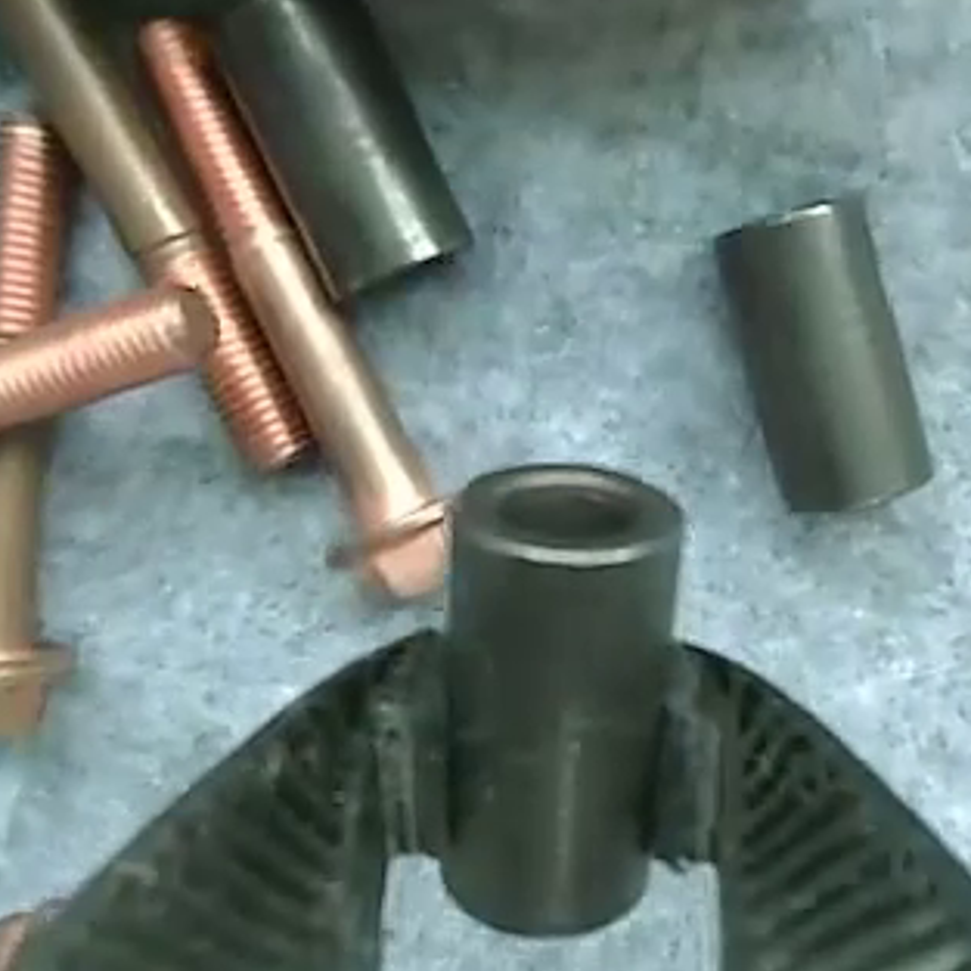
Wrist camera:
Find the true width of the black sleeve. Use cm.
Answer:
Best guess: 1.7 centimetres.
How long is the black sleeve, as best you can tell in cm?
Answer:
Around 3.8 centimetres long.
